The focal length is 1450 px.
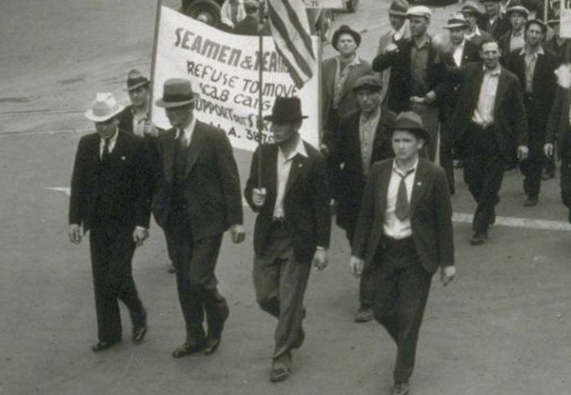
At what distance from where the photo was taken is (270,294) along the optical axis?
32.7ft

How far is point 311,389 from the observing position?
381 inches

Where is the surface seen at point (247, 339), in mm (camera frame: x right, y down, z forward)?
(-281, 1059, 10844)

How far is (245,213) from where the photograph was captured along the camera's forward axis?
14867mm

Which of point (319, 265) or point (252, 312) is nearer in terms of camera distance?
point (319, 265)

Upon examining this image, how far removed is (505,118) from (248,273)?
2.89 m

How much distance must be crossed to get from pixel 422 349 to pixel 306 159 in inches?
65.9

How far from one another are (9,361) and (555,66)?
7296 mm

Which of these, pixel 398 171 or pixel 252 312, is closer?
pixel 398 171

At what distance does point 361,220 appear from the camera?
31.4 feet

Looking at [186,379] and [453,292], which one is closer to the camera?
[186,379]

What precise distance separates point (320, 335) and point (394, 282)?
1561 millimetres

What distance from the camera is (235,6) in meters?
23.8

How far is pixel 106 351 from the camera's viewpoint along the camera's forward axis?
35.1 ft

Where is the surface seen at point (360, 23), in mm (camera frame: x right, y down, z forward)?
(1569, -3657, 30484)

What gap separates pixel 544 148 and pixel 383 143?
321 cm

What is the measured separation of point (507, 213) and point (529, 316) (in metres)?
3.61

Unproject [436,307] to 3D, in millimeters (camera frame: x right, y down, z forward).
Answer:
(1194, 874, 11492)

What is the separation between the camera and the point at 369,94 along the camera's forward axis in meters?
11.1

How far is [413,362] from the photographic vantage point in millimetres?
9477

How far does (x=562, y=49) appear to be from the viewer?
1666 centimetres
